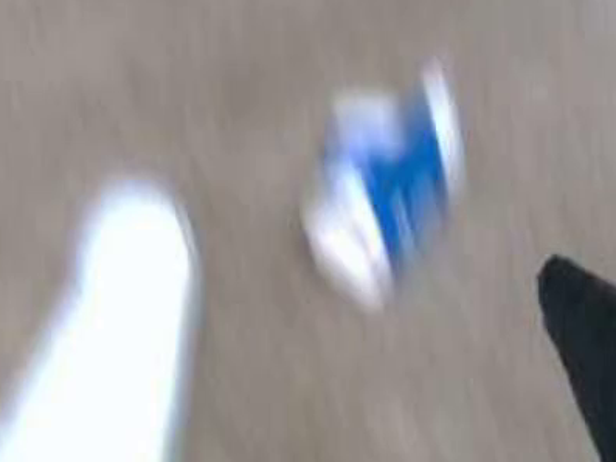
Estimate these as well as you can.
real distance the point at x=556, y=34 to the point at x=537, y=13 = 2.5 centimeters
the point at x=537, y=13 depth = 65.9 centimeters
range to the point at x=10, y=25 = 64.4 centimeters
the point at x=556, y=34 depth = 64.3 centimeters
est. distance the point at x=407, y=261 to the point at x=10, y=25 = 38.6 centimeters
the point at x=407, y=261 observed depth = 50.7 centimeters
